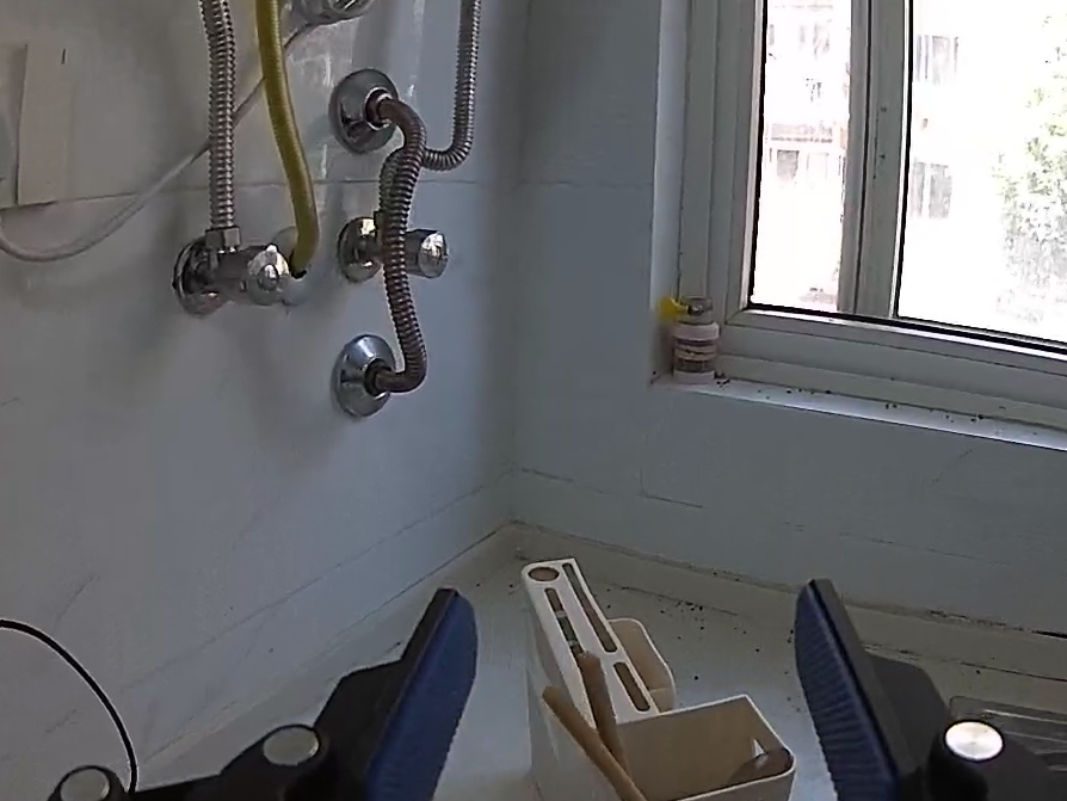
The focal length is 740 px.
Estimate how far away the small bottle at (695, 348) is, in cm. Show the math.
Actual size ≈ 8.3 cm
Edge pixels: (692, 298), (698, 383)
Apparent size = √((698 - 692)² + (383 - 298)²) = 85 px
Depth = focal length · actual size / apparent size = 740 · 8.3 / 85 = 72.3 cm
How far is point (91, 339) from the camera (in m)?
0.330
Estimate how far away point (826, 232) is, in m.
0.701
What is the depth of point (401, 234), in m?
0.453
